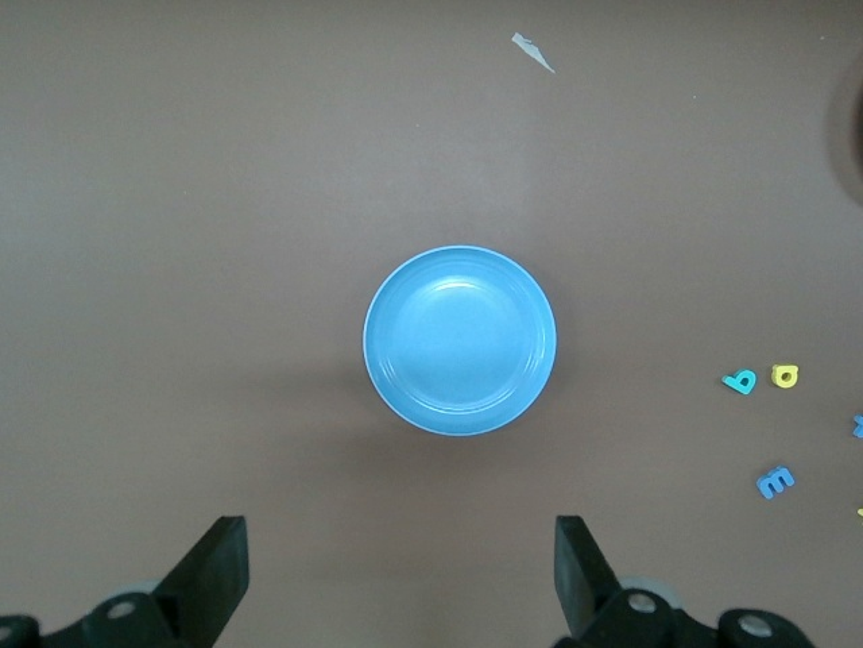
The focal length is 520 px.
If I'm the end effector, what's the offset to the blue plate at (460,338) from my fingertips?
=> Roughly 36mm right, 19mm up and 392mm forward.
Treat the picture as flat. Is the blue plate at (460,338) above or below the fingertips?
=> The blue plate at (460,338) appears above the fingertips in the picture.
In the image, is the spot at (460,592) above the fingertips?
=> No.
